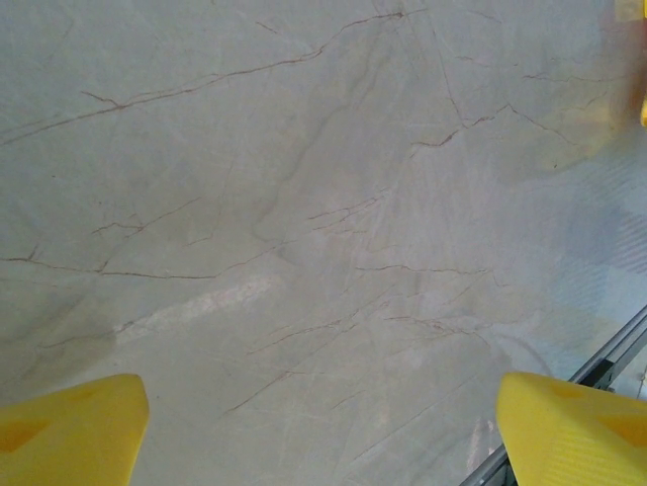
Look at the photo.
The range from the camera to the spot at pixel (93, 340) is 10.0 cm.
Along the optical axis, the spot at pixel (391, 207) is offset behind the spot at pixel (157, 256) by 5.0 cm.
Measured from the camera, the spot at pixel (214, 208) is 11.1 cm away.
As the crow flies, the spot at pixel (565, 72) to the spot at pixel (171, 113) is 21.3 cm.
